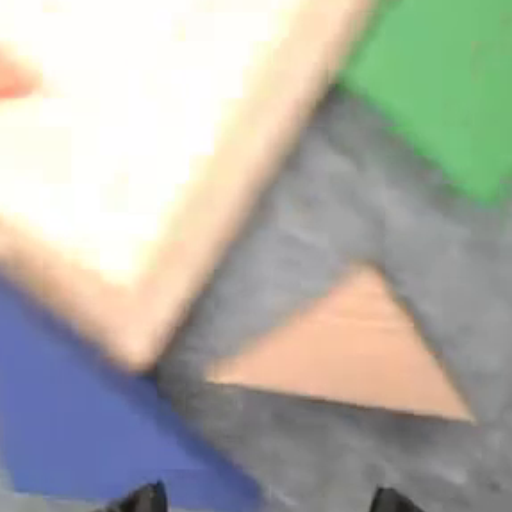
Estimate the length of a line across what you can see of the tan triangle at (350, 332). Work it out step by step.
Actual size ~ 2.4 cm
Edge pixels: (339, 402), (361, 266)
Size in the image = sqrt((361 - 339)**2 + (402 - 266)**2) = 138 px
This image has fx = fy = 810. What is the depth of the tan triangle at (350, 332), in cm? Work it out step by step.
Distance = focal length * actual size / size in the image = 810 * 2.4 / 138 = 14.1 cm
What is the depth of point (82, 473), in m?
0.15
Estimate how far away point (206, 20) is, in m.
0.13
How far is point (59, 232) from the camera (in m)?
0.14
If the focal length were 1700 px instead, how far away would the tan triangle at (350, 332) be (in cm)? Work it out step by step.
Distance = focal length * actual size / size in the image = 1700 * 2.4 / 138 = 29.6 cm
